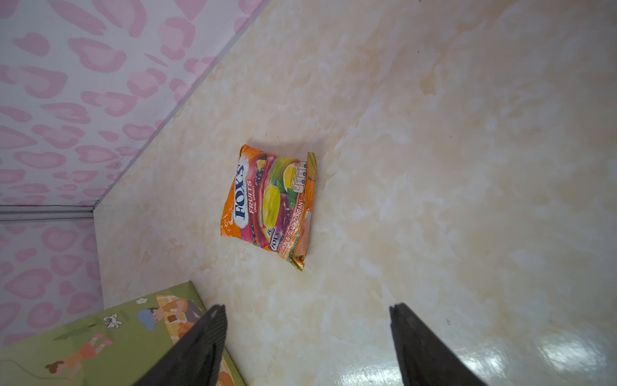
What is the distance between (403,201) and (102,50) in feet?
1.600

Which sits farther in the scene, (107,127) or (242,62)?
(107,127)

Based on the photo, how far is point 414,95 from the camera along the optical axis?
0.224 metres

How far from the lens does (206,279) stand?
37.6 centimetres

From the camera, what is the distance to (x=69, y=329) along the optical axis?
0.812 ft

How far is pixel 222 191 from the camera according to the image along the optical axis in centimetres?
36.3

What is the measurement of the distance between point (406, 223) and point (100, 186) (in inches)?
31.85

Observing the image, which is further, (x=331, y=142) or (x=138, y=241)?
(x=138, y=241)

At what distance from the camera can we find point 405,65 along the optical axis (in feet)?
0.751

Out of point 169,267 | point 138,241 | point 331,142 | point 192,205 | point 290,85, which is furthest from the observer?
point 138,241

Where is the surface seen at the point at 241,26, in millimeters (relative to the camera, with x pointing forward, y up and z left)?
(369, 268, 112)

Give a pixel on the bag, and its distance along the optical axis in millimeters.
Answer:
(271, 205), 262 millimeters

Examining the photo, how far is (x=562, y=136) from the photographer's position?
170mm

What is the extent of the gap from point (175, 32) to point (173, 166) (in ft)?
0.730

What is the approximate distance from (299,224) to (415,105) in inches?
6.75

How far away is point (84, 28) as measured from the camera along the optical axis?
309 millimetres

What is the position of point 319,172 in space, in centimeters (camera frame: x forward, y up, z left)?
(27.5, 2.5, -1.7)

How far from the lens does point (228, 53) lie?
0.369 metres
